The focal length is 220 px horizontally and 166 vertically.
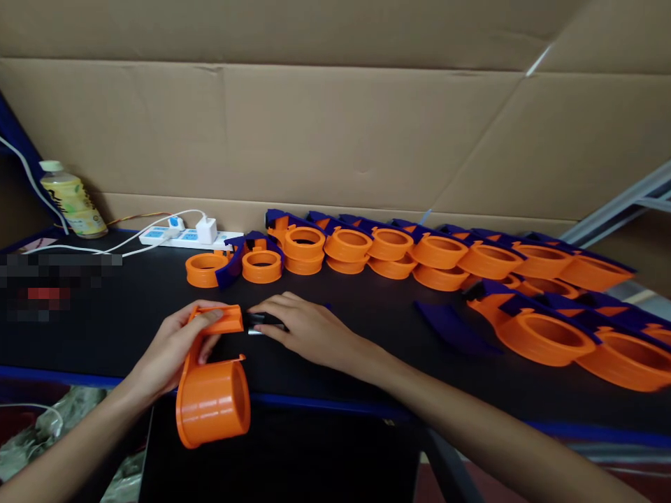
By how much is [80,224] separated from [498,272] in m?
0.813

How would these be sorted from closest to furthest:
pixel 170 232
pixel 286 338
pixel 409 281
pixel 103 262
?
pixel 286 338
pixel 103 262
pixel 170 232
pixel 409 281

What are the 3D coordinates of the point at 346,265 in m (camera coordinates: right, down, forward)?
(0.020, 0.039, 0.498)

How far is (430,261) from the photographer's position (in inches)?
19.56

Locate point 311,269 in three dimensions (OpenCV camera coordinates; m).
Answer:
(-0.048, 0.048, 0.459)

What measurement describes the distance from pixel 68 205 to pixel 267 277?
436 millimetres

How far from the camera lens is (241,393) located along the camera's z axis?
0.228 meters

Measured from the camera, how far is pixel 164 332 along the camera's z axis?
208mm

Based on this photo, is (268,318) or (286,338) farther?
(268,318)

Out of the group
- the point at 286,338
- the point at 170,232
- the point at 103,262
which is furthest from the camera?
the point at 170,232

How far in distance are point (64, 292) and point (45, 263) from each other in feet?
0.594

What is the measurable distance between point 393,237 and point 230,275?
32.7 cm

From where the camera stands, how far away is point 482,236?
56.9 cm

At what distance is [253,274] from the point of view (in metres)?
0.393

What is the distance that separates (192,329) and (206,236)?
27.8 cm

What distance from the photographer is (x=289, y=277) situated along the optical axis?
0.483 metres

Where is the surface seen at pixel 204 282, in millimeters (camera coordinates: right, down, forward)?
(-224, 73, 346)

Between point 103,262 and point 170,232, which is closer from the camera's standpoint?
point 103,262

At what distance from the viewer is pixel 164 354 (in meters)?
0.184

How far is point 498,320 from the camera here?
47.3 cm

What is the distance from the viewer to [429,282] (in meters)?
0.511

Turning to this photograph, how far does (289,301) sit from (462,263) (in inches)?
14.07

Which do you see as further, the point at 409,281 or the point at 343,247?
the point at 409,281
